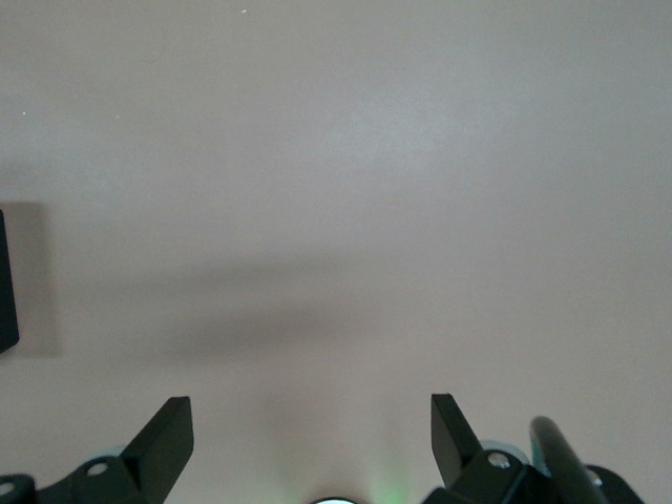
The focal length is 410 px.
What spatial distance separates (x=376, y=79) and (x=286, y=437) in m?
0.594

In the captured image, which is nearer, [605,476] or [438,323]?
[605,476]

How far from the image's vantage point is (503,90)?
59.5 cm

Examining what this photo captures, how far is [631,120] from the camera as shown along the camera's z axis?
1.962 ft

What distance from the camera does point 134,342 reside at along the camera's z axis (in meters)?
0.666

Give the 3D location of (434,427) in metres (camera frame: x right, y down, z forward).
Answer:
(0.035, 0.064, 0.150)

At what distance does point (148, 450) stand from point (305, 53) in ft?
1.941

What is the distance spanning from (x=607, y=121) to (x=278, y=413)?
688mm

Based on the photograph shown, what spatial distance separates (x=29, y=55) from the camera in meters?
0.599

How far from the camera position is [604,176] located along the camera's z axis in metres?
0.611

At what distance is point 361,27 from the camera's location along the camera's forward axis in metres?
0.585

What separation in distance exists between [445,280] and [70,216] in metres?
0.600

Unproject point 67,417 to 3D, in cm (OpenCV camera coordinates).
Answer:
(-46.4, 28.0, 68.8)

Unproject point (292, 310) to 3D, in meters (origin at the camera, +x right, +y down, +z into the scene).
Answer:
(-0.074, 0.091, 0.653)

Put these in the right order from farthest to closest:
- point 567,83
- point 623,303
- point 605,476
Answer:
point 623,303
point 567,83
point 605,476

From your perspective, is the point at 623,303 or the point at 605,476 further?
the point at 623,303

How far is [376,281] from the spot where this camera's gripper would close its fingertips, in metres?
0.485

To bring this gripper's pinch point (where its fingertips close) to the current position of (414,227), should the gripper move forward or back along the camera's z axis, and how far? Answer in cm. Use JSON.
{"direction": "forward", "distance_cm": 46.5}

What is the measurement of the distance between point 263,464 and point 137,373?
0.868 feet

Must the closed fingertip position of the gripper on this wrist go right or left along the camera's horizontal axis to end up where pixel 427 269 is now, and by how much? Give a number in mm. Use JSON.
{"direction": "right", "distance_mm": 151}

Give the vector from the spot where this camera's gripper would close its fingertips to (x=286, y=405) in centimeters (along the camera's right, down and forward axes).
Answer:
(-7.7, 19.5, 51.5)

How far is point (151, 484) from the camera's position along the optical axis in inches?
4.75

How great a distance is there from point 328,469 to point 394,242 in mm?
410

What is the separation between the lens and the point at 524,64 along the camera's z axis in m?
0.589

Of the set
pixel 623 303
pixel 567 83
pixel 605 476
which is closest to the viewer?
pixel 605 476

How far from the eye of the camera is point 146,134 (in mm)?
613

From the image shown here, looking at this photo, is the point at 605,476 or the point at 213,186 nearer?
the point at 605,476
